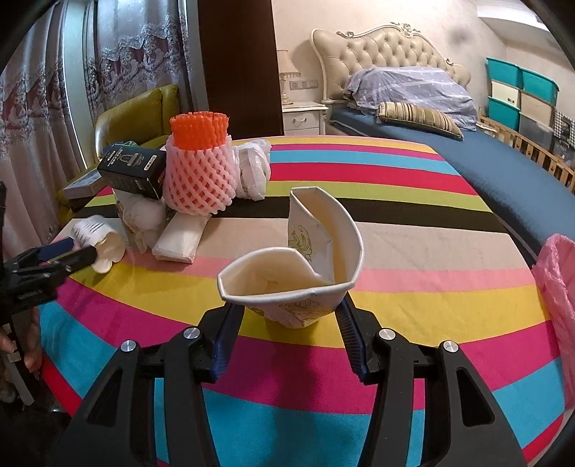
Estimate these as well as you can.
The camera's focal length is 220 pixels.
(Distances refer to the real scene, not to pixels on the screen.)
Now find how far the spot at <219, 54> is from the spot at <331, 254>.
84.4 cm.

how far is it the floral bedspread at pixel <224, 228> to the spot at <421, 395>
Not in the image.

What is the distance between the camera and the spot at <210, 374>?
6.0 cm.

